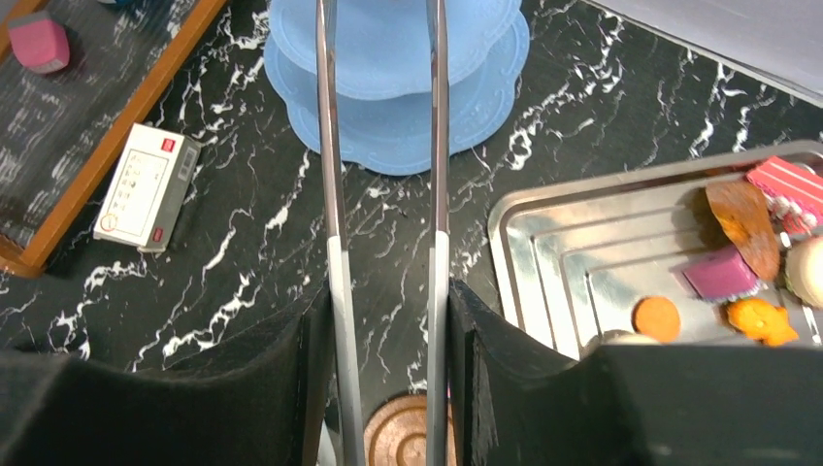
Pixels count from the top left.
[INFO] the small white box longest dimension: 111 millimeters.
[INFO] depth at the orange pastry @ (x=655, y=317): 389 millimeters.
[INFO] the small white box distance to camera: 397 millimeters.
